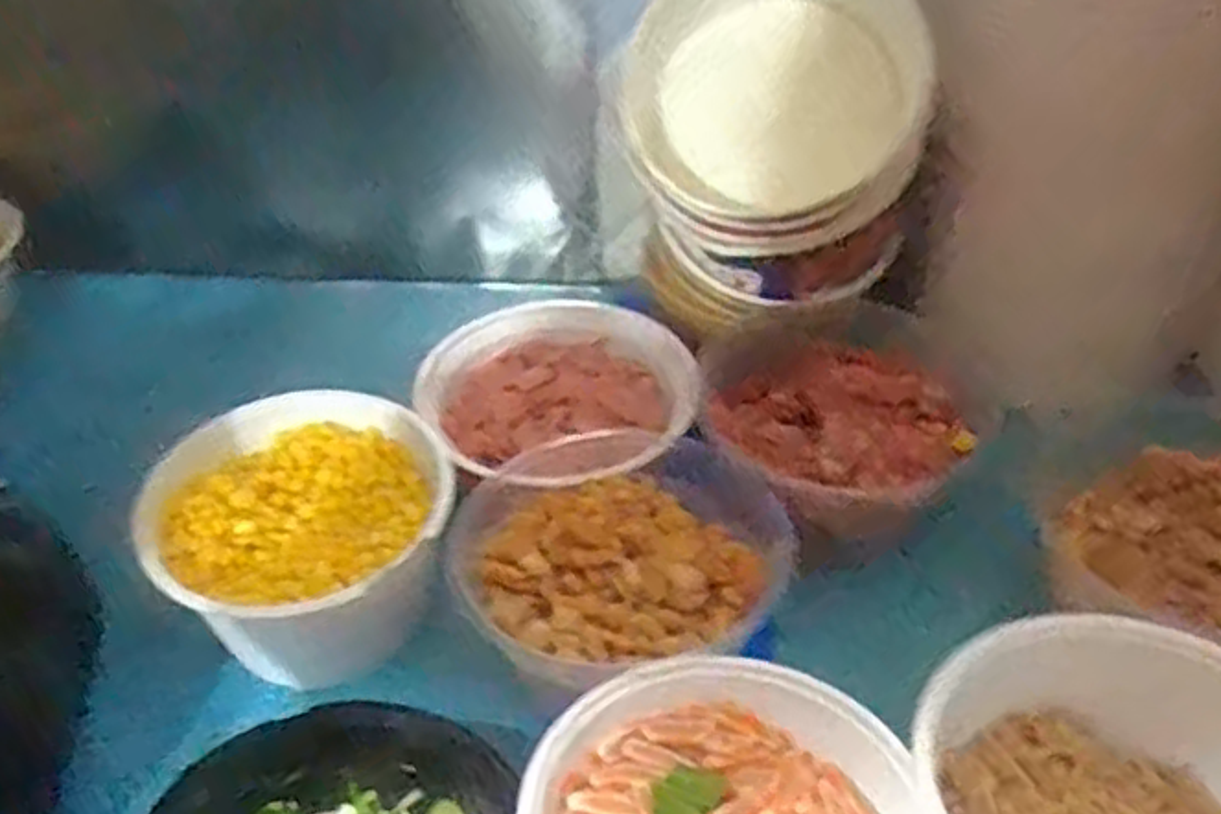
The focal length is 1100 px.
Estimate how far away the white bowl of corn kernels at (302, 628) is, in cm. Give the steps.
Endpoints: (129, 518), (448, 518)
Actual span ~ 18.5 cm
Apparent span = 448 - 129 = 319 px
Depth = focal length * actual span / apparent span = 1100 * 18.5 / 319 = 63.8 cm
